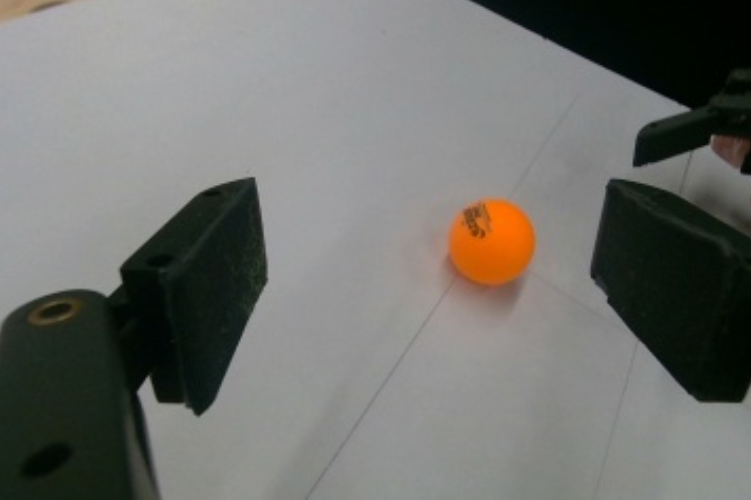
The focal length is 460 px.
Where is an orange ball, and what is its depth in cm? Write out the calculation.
Pixel: (492, 231)
Endpoints: (450, 241), (534, 241)
Span in pixels = 534 - 450 = 84 px
Actual span ~ 3.8 cm
Distance from the camera = focal length * actual span / span in pixels = 460 * 3.8 / 84 = 20.8 cm
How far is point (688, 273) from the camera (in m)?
0.081
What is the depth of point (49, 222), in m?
0.196
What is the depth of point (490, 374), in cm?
19.9
